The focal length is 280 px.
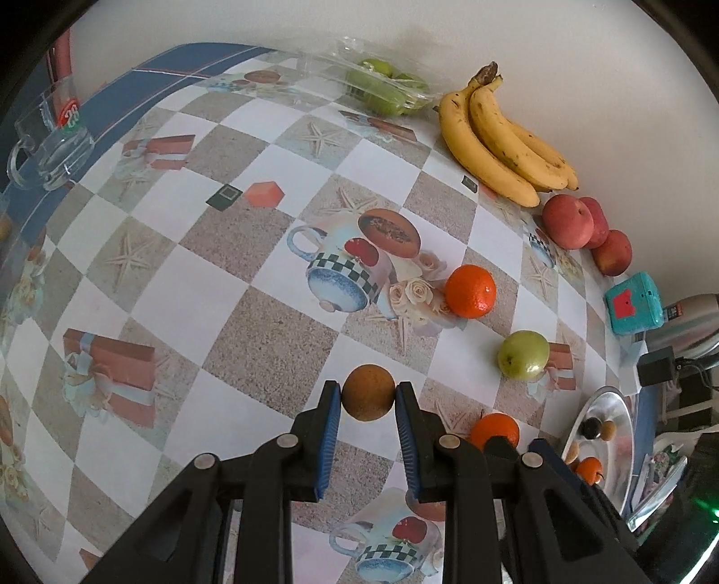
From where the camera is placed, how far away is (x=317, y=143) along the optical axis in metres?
0.22

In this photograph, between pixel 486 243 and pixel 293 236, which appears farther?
pixel 486 243

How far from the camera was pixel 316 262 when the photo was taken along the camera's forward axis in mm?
187

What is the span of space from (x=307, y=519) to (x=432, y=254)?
0.21 m

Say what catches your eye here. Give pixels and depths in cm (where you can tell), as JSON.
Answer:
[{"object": "glass mug", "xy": [52, 139]}, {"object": "clear plastic box", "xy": [382, 86]}, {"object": "patterned bench", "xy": [252, 355], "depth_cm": 15.6}, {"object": "small brown round fruit", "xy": [369, 392], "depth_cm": 11.6}]

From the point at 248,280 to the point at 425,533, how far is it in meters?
0.21

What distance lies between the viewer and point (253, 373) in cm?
15.3

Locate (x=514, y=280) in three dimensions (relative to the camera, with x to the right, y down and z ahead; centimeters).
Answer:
(14.6, -3.5, 23.8)

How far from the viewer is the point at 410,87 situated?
0.23 meters

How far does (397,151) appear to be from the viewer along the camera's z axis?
24.5 cm

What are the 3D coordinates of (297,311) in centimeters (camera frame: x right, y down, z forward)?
(-4.2, -0.3, 17.3)

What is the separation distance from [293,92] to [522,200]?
0.992 feet

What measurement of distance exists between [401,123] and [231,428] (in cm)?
35.5

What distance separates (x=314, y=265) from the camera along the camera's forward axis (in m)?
0.19

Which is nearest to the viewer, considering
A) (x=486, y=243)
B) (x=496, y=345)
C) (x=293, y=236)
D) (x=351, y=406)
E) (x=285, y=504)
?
(x=285, y=504)

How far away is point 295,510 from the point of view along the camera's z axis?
13.2cm

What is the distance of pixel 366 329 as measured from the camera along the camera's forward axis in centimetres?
18.3

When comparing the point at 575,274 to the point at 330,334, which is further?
the point at 575,274
